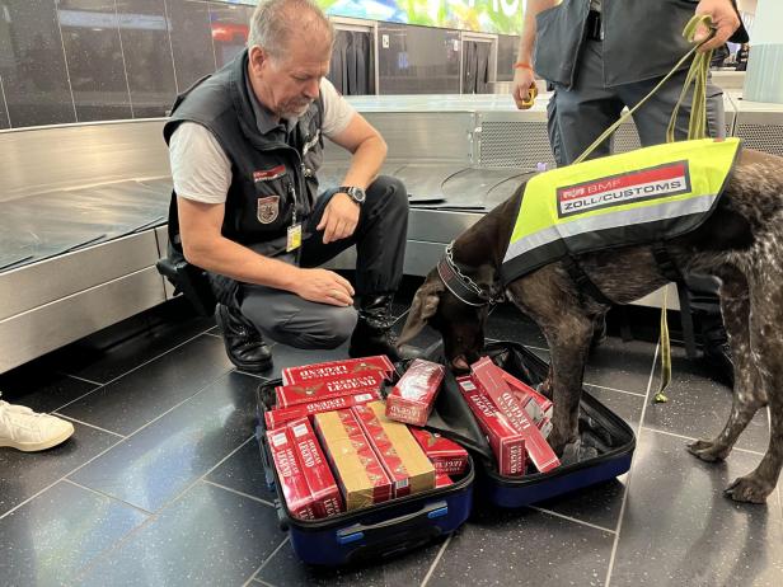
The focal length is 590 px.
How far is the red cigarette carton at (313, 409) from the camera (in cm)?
175.8
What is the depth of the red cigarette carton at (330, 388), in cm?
185.6
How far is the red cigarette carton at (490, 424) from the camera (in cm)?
156.4
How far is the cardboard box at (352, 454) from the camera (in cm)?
149.9
